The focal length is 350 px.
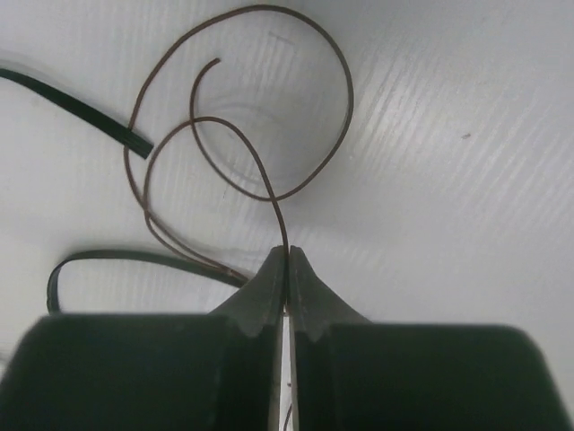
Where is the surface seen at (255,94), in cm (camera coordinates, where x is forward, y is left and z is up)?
(14.7, 1.4, 5.2)

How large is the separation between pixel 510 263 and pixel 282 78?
14.1 cm

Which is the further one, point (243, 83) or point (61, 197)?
point (61, 197)

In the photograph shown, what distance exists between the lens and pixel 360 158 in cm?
15.5

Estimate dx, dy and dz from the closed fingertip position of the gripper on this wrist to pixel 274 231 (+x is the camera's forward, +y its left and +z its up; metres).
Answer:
(0.022, 0.005, 0.011)

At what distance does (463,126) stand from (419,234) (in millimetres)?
53

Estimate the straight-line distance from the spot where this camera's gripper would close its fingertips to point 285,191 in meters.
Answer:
0.033

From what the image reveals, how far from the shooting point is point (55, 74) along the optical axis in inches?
5.81

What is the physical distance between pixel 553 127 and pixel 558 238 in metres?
0.055

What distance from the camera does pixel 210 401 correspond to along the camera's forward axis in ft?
0.104

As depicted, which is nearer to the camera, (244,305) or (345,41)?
(244,305)

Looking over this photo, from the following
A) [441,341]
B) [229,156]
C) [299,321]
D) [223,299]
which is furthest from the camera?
[223,299]

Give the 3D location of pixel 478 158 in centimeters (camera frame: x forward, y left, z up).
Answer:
(15.3, -8.3, 2.6)

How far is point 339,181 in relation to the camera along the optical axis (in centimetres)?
16.0

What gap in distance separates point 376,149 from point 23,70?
0.509 feet

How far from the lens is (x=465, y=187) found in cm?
15.8

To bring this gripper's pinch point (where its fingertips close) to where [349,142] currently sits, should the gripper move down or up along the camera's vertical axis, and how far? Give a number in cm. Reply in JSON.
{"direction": "up", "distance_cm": 5.0}

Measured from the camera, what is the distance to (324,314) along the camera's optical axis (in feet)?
0.267

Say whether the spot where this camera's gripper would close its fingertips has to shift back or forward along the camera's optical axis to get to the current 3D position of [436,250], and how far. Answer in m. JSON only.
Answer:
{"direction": "forward", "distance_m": 0.022}

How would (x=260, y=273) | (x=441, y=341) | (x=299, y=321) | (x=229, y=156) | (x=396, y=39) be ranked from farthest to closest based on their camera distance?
(x=229, y=156) → (x=396, y=39) → (x=260, y=273) → (x=299, y=321) → (x=441, y=341)

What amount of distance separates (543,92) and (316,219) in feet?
0.354

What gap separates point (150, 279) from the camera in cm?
18.8

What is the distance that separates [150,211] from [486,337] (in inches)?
6.46

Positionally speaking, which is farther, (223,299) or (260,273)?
(223,299)

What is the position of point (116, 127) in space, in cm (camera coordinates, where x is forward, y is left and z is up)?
(15.3, 7.6, 4.0)

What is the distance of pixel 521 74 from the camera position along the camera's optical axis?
13.9cm

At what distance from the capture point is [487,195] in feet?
0.522
